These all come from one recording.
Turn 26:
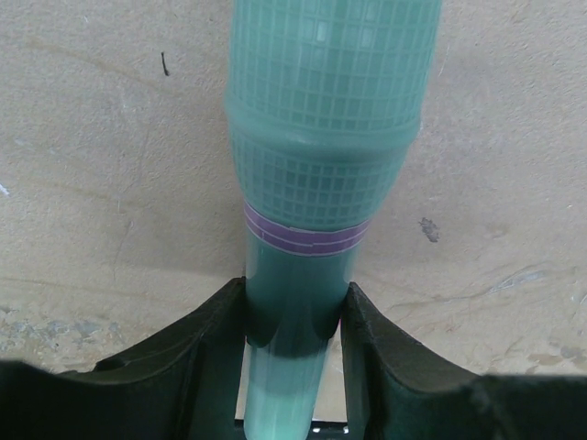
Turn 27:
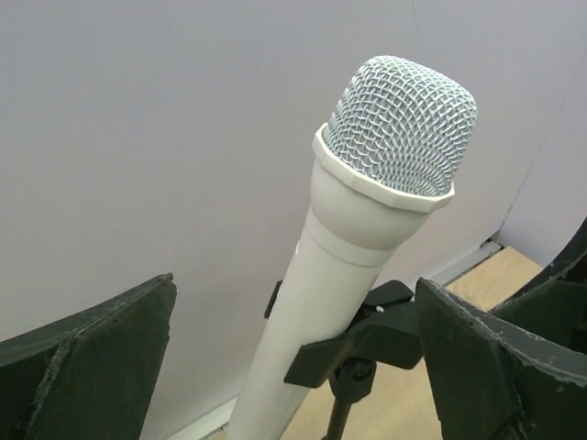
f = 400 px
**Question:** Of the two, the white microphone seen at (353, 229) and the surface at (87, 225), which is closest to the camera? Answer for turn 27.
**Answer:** The white microphone seen at (353, 229).

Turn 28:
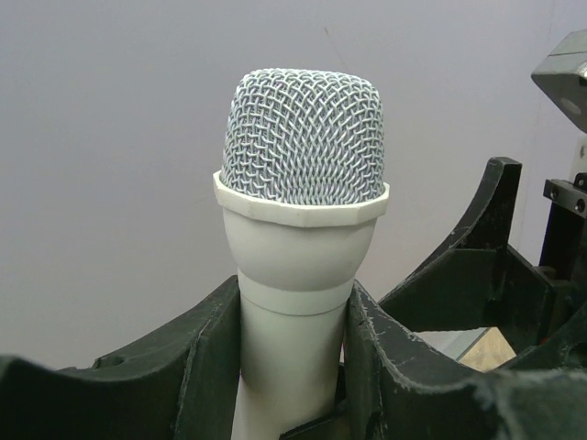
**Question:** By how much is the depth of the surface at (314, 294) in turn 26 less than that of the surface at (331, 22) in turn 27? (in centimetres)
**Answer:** 15.7 cm.

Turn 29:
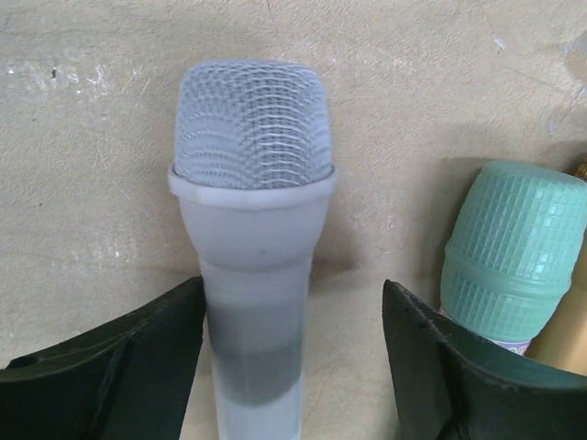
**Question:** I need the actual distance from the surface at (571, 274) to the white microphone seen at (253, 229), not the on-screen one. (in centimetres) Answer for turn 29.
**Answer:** 12.4 cm.

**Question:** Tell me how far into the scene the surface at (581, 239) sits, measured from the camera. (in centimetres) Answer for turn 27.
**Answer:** 22.4 cm.

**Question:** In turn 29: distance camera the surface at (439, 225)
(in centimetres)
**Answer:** 16.4 cm.

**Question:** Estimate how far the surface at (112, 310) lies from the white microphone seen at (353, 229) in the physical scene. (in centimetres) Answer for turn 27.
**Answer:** 7.3 cm.

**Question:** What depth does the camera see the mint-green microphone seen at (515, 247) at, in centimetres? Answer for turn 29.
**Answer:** 12.7 cm.

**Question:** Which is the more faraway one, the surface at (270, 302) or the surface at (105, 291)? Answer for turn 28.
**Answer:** The surface at (105, 291).

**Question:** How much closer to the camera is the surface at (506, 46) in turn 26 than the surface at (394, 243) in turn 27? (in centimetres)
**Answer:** 2.6 cm.

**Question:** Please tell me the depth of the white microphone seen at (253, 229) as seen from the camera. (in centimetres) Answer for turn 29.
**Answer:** 11.2 cm.

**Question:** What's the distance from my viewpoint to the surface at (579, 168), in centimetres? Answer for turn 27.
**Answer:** 59.1 cm.

